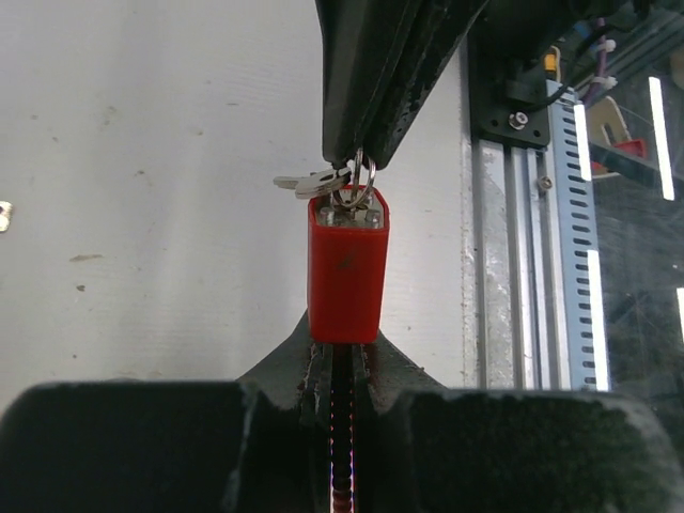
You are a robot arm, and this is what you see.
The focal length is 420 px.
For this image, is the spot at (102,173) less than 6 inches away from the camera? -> No.
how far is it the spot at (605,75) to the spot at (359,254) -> Approximately 17 inches.
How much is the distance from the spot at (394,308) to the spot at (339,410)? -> Approximately 7 inches.
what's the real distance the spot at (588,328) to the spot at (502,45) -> Approximately 9 inches.
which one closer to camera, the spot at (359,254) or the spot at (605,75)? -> The spot at (359,254).
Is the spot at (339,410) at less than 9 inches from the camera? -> Yes.
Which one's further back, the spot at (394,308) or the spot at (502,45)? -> The spot at (502,45).
